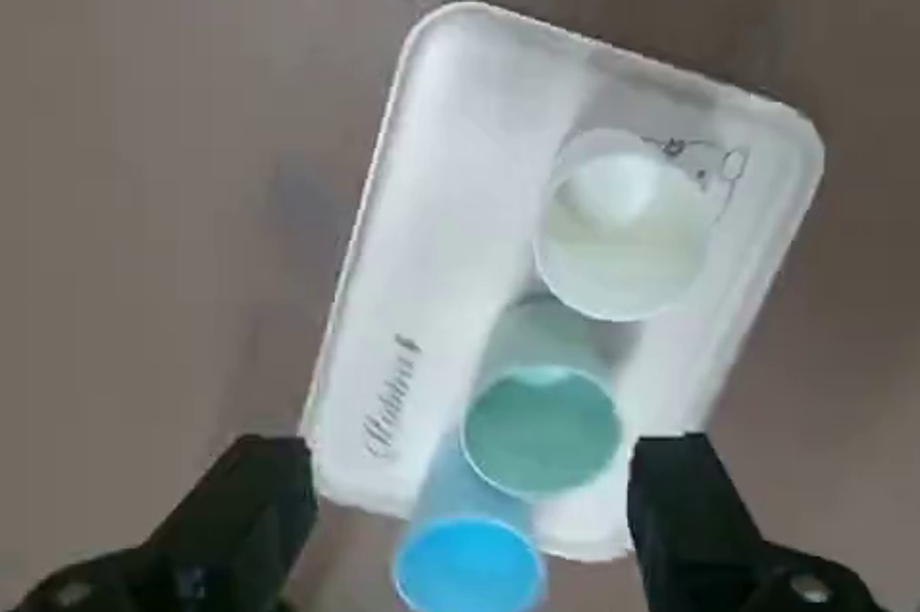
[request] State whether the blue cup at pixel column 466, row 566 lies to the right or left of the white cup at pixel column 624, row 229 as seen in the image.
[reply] left
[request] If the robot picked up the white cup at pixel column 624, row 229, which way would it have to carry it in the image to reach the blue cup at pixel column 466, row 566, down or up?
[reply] down
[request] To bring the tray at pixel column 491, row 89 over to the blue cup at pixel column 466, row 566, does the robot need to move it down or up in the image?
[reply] down
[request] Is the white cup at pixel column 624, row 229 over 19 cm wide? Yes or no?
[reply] no
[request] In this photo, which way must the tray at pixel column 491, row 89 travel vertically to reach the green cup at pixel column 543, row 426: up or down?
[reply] down
